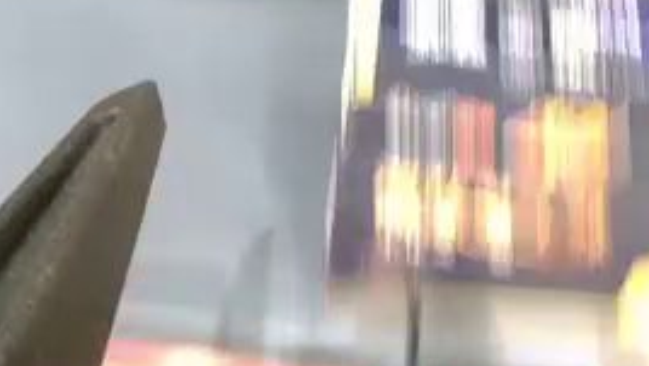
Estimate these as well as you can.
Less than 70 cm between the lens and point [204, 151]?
yes
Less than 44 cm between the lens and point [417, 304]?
yes
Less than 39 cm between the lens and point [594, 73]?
yes
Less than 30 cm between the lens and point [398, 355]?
yes
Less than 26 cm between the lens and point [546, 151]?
yes
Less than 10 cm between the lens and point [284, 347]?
no
